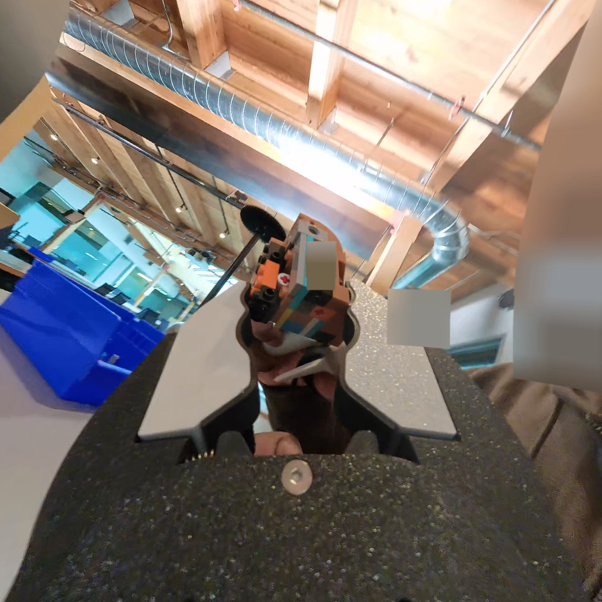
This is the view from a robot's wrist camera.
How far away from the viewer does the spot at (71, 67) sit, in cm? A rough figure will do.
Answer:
About 285 cm
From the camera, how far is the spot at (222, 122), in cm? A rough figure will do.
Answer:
About 260 cm
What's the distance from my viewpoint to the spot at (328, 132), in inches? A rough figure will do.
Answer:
About 101 in
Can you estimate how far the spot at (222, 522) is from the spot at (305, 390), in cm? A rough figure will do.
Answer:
About 22 cm
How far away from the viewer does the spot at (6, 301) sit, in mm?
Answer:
About 399 mm
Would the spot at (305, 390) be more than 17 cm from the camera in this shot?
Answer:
Yes
